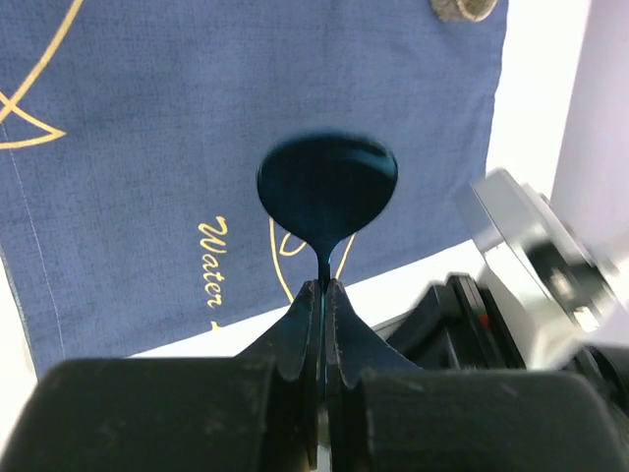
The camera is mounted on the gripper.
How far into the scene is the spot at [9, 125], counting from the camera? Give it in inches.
9.5 in

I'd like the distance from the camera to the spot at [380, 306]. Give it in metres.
0.505 m

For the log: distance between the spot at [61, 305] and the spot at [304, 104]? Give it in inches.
10.2 in

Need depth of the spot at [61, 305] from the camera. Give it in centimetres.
28.8 cm

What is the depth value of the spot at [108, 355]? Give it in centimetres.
31.9 cm

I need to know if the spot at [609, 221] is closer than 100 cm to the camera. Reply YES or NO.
YES

